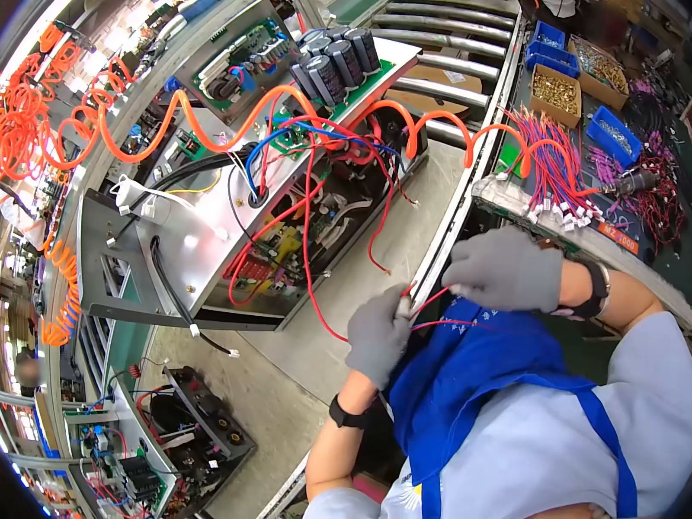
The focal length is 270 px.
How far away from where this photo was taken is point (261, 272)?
0.39m

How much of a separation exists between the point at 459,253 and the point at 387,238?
0.817ft

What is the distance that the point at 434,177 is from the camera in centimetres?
51.2

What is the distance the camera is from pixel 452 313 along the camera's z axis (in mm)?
542

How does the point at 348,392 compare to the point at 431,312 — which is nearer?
the point at 348,392

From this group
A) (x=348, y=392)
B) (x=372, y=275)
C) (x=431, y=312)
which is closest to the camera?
(x=348, y=392)

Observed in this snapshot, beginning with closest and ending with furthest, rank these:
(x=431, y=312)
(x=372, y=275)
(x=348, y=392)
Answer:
(x=348, y=392)
(x=372, y=275)
(x=431, y=312)

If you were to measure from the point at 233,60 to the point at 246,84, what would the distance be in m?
0.07

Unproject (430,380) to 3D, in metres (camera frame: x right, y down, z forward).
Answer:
(0.162, 0.239, 0.466)

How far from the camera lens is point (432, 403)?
16.46 inches

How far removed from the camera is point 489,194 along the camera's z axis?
43.9 centimetres

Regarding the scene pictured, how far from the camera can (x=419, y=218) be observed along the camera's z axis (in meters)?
0.51

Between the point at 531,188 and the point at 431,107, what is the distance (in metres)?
0.56

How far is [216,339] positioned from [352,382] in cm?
43.9

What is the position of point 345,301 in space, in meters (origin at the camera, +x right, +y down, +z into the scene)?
(-0.001, 0.082, 0.515)

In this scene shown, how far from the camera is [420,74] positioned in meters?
1.55

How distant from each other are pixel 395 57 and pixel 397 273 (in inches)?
14.53

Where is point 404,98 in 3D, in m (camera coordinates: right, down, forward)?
(0.210, -0.585, 0.822)

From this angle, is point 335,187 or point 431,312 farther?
point 431,312

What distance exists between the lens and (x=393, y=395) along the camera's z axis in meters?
0.51

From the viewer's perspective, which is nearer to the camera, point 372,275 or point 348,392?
point 348,392

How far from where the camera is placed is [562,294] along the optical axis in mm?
199

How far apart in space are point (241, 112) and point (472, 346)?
23.67 inches
